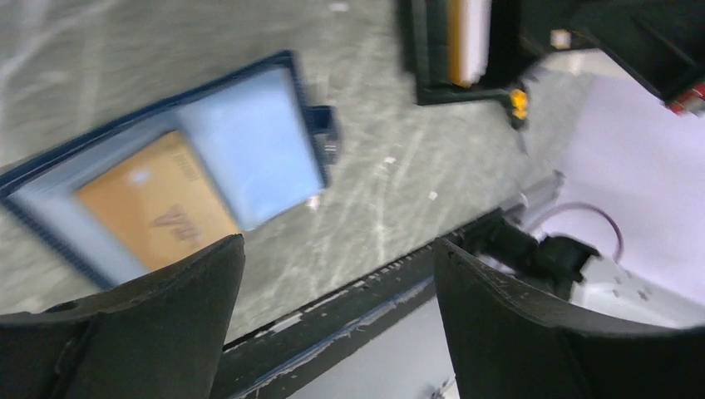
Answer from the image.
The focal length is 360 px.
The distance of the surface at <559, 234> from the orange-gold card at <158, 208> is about 525 mm.
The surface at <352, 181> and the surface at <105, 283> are 190 mm apart.
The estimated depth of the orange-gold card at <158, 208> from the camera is 186 mm.
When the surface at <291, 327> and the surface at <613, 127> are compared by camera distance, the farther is the surface at <613, 127>.
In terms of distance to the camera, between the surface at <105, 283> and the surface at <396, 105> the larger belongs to the surface at <396, 105>.
